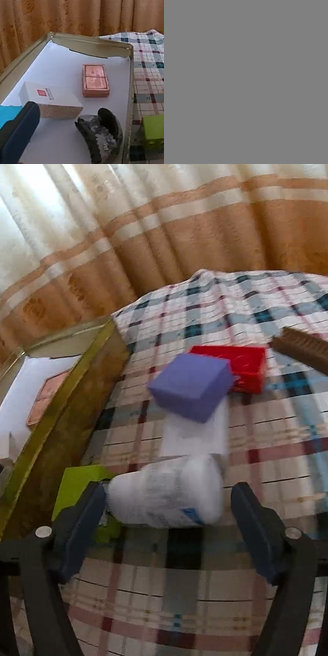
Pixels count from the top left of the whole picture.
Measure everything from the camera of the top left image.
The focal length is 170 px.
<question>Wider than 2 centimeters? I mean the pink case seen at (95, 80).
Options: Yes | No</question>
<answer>Yes</answer>
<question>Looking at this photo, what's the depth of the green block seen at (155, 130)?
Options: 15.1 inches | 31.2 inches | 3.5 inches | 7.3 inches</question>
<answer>7.3 inches</answer>
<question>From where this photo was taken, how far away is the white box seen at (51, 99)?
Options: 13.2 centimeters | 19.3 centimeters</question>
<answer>19.3 centimeters</answer>
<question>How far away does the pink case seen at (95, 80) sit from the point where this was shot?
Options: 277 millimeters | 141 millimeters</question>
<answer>277 millimeters</answer>
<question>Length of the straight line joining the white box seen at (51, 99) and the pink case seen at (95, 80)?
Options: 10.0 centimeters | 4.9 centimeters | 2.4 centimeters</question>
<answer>10.0 centimeters</answer>
